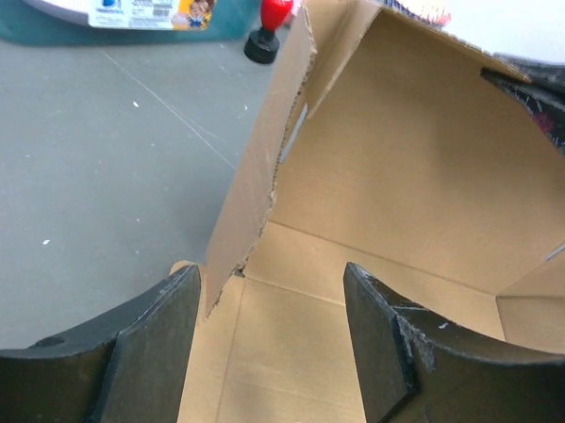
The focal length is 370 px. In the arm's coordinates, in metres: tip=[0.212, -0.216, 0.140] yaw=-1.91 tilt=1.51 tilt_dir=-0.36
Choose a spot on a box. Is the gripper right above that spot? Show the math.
Box: pixel (419, 177)
Going straight down, the gripper lands at: (209, 359)
Offset right in the picture: about 0.129 m
Offset up in the picture: about 0.122 m
Picture right, in the arm's axes = (cos(yaw), sin(yaw)) = (cos(-1.91), sin(-1.91)) = (-0.333, -0.943)
Picture up, in the arm's axes = (-sin(yaw), cos(yaw)) = (0.943, -0.333)
Move = offset right * picture right + offset up * picture up = 0.129 * (-0.333, -0.943) + 0.122 * (0.943, -0.333) = (0.072, -0.162) m
Target = tip + move = (0.212, -0.216) + (0.072, -0.162) = (0.284, -0.378) m
Length of the move = sqrt(0.072^2 + (-0.162)^2) = 0.177 m
Lined up (within 0.02 m)? 0.177 >= 0.02, so no
